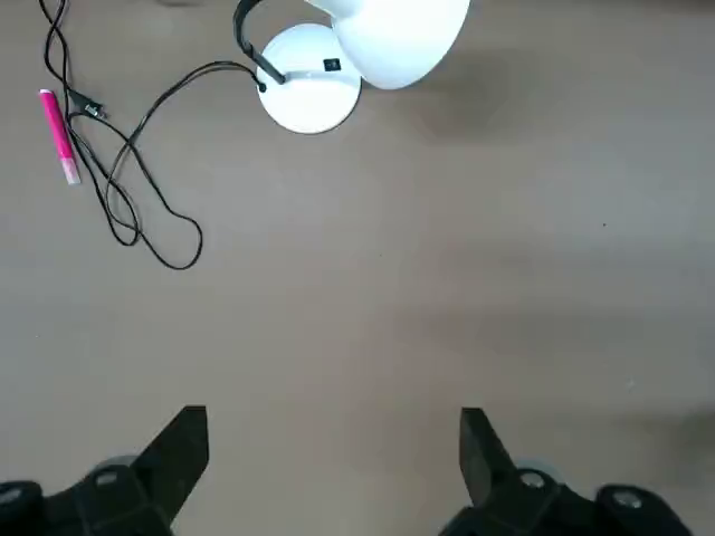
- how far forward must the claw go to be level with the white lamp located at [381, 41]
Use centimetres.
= 17.0
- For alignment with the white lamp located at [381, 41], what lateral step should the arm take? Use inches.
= right 0.8
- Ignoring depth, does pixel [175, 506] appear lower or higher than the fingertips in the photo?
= lower
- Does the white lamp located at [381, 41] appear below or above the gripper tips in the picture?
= above
